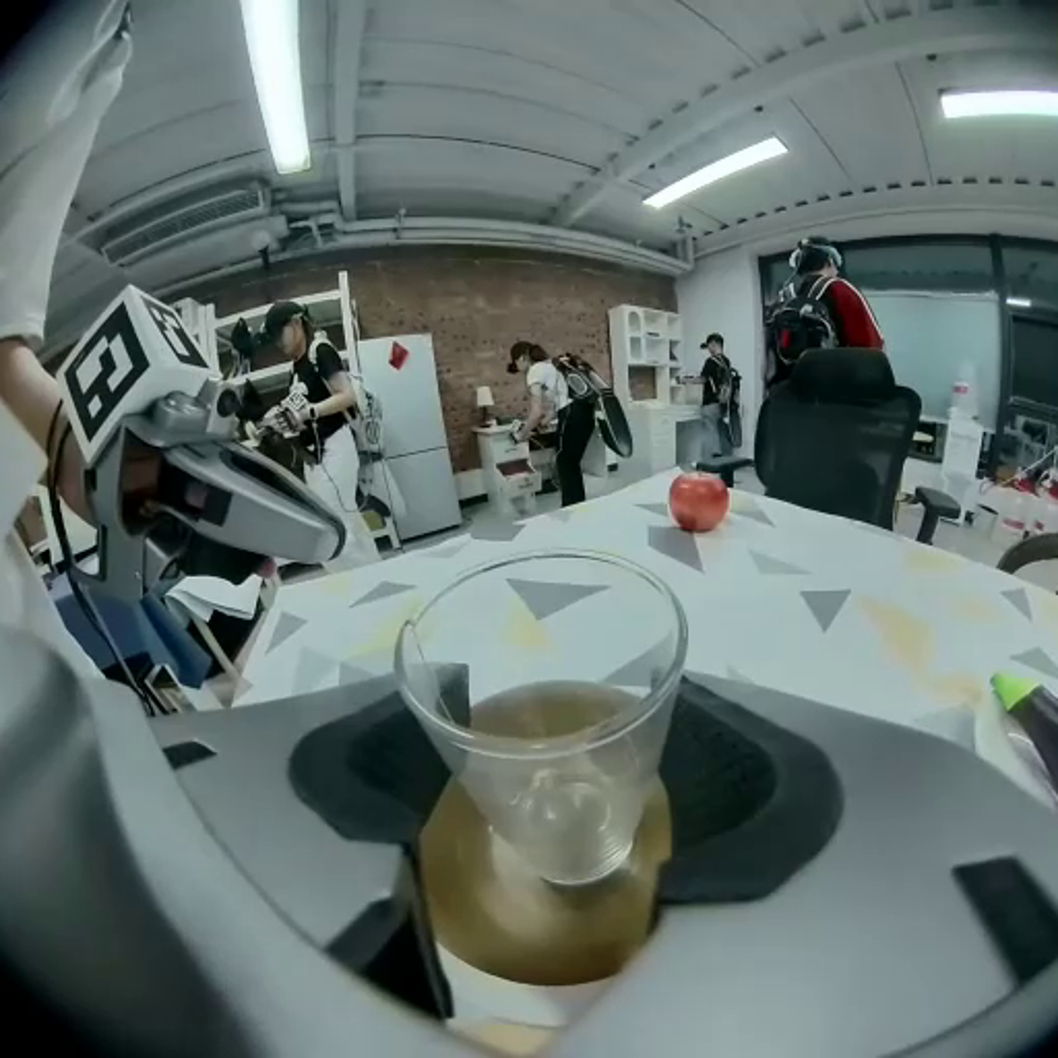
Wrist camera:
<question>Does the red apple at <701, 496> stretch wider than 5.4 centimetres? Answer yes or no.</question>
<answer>yes</answer>
